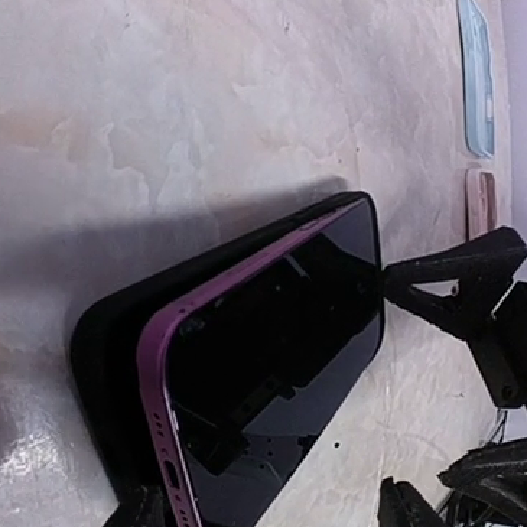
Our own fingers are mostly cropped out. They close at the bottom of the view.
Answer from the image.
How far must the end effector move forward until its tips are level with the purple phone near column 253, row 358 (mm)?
The approach-axis offset between the TCP and the purple phone near column 253, row 358 is 48 mm.

